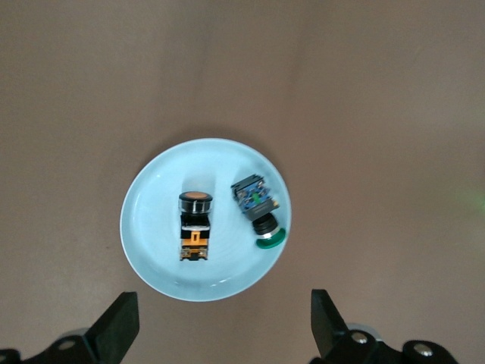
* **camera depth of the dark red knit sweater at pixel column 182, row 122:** Not in this picture
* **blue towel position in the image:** No blue towel visible
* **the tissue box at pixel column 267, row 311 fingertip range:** Not visible
